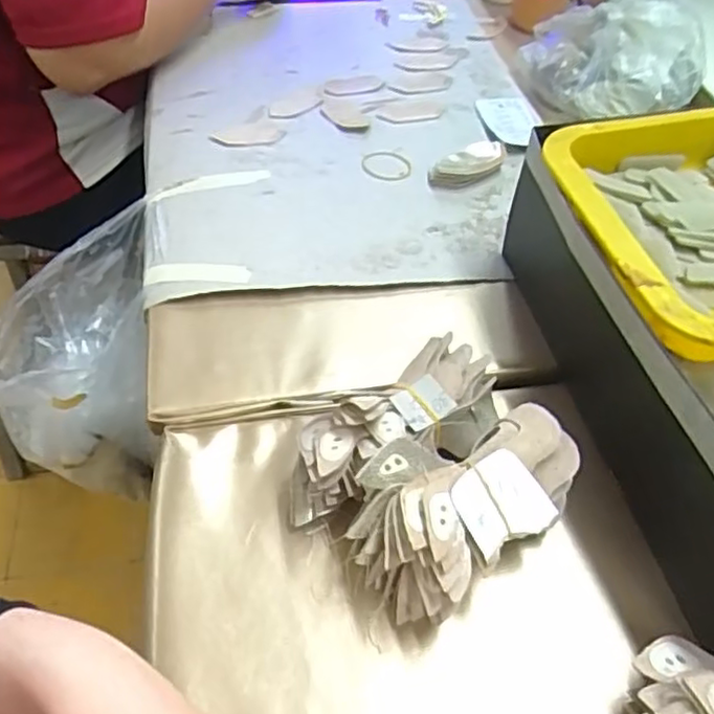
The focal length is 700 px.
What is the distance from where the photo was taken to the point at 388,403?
0.416 m

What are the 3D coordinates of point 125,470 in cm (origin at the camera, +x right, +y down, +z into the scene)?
(-22.6, 11.1, 68.0)

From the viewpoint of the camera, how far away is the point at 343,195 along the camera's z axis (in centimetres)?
60.1

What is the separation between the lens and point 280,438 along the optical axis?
1.503 feet

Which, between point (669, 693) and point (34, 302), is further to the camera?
point (34, 302)

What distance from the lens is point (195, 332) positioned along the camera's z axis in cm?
50.0

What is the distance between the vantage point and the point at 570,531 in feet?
1.424

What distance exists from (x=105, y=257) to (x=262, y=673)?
0.404 metres

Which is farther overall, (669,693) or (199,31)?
(199,31)

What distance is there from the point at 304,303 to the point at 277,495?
0.157 meters

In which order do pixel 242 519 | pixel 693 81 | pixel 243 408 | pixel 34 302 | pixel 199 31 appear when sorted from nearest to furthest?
pixel 242 519 → pixel 243 408 → pixel 34 302 → pixel 693 81 → pixel 199 31

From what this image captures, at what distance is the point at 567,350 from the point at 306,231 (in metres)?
0.223

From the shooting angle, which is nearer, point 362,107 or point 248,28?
point 362,107

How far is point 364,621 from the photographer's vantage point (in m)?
0.375

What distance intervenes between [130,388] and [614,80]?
52.5cm

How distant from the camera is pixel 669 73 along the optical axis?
26.04 inches

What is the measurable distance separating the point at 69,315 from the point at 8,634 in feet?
1.317

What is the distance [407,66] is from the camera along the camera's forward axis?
751mm

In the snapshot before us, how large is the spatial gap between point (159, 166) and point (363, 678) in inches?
18.16

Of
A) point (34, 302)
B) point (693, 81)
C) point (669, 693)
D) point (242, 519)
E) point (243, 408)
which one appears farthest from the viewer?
point (693, 81)

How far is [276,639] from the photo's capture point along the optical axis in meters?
0.373

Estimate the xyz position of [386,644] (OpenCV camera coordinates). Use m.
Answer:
(0.016, 0.153, 0.372)

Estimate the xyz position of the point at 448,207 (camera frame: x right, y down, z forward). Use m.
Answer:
(0.078, -0.127, 0.595)
